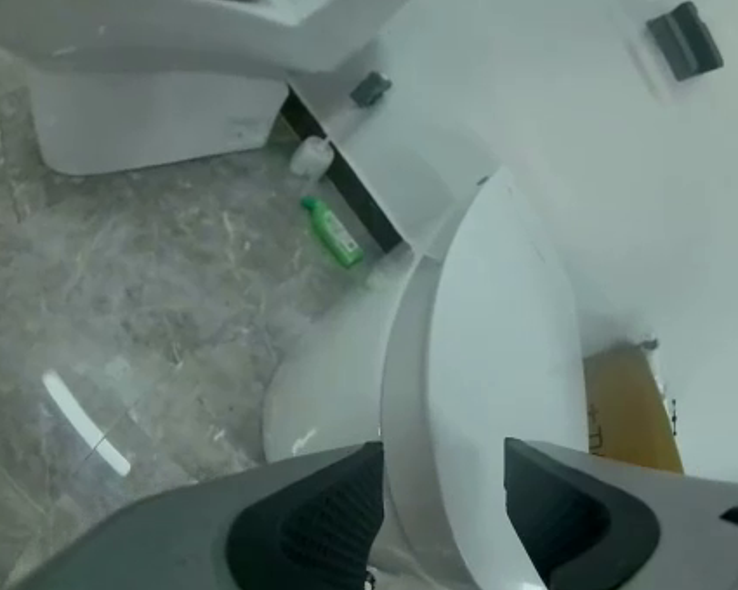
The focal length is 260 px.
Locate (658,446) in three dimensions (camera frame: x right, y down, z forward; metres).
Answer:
(0.663, 0.366, 0.312)

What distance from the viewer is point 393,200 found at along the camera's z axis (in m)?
0.814

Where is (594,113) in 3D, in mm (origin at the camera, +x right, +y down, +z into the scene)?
(504, -466, 413)

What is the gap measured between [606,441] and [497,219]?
0.681m

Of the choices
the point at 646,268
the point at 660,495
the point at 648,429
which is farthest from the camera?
the point at 646,268

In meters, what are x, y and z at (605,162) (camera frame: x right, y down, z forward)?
(0.561, -0.359, 0.449)

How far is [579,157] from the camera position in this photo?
48.2 cm

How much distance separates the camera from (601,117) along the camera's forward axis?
16.04 inches

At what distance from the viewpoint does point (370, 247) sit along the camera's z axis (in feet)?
2.901

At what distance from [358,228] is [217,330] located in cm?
54.2

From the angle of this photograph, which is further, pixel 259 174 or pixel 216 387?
pixel 259 174

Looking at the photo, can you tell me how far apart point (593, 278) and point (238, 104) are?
104.6 centimetres

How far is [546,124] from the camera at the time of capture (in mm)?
493

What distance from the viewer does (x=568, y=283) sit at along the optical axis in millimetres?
528

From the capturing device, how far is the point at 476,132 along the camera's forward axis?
1.950ft

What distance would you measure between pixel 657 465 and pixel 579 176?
2.504ft

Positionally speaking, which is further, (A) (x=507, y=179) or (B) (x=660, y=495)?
(A) (x=507, y=179)

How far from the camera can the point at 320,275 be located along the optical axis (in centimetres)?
71.0

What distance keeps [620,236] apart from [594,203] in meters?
0.126

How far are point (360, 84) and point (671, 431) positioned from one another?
1.199 m

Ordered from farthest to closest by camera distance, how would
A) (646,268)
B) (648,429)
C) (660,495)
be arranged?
1. (646,268)
2. (648,429)
3. (660,495)

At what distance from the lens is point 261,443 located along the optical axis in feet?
1.488
